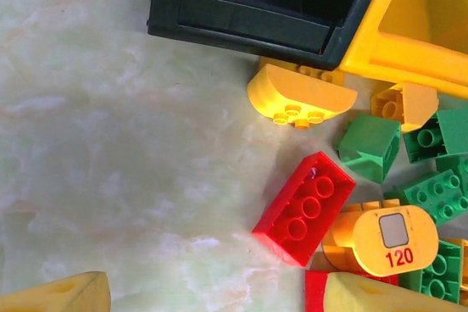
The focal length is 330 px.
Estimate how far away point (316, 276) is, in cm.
20.0
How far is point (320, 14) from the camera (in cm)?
22.0
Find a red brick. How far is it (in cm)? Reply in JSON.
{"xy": [304, 208], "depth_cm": 19.8}
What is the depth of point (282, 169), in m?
0.221
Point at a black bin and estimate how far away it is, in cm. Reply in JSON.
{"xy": [254, 19], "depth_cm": 18.9}
